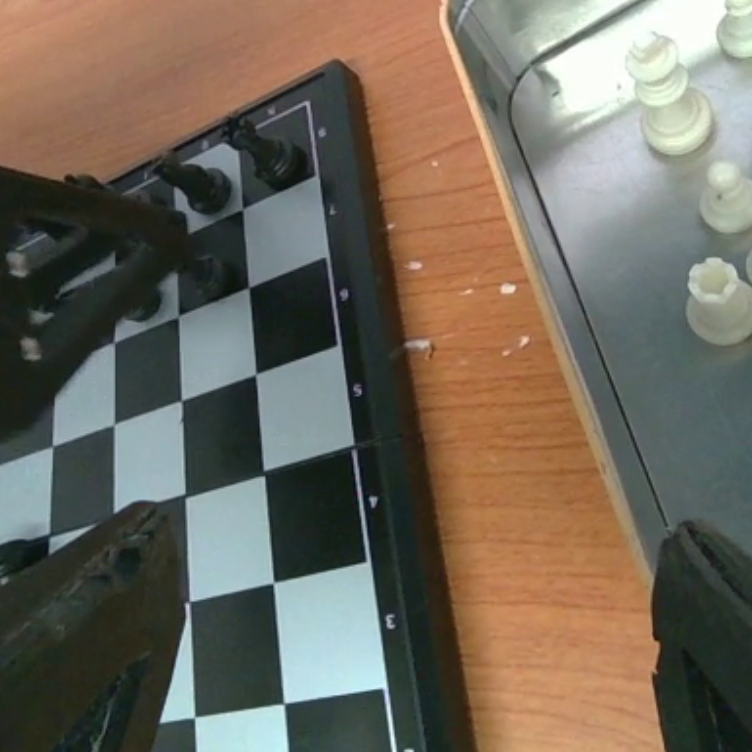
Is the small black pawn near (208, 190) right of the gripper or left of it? Left!
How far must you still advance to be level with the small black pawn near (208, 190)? 18.8 cm more.
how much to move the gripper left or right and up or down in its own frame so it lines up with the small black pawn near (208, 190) It's 7.8 cm to the left and 2.4 cm down in the gripper's frame.
